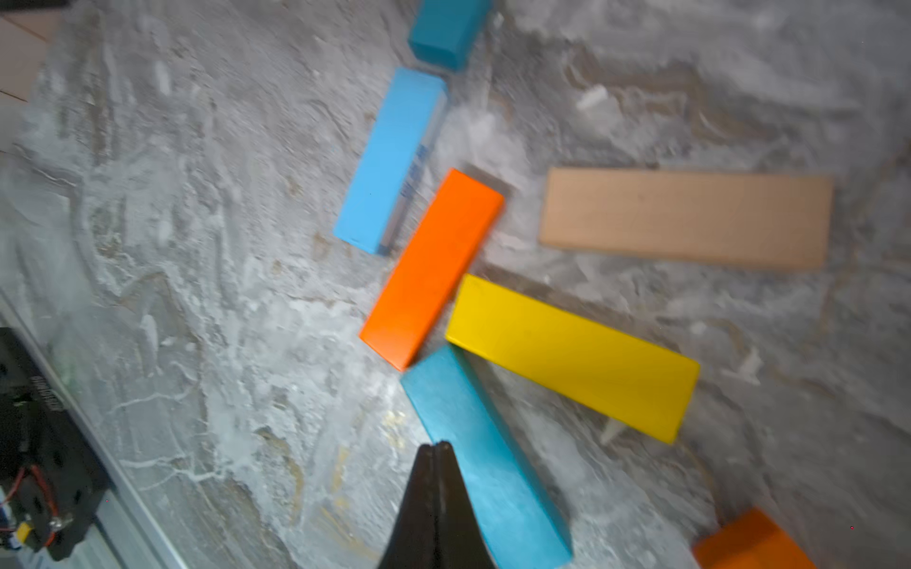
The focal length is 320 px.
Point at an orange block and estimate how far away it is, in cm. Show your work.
Location: (463, 210)
Edges: (380, 355), (479, 182)
Span in pixels = √((479 - 380)² + (355 - 182)²) = 199 px
Real span ≈ 8.8 cm
Depth = focal length · real span / span in pixels = 320 · 8.8 / 199 = 14.2 cm
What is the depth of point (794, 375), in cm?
11.5
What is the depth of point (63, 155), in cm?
28.0
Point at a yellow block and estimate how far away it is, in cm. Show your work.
Location: (608, 370)
Edges: (555, 390), (585, 319)
Span in pixels = √((585 - 555)² + (390 - 319)²) = 77 px
Real span ≈ 2.9 cm
Depth = focal length · real span / span in pixels = 320 · 2.9 / 77 = 12.1 cm
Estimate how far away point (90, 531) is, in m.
0.232
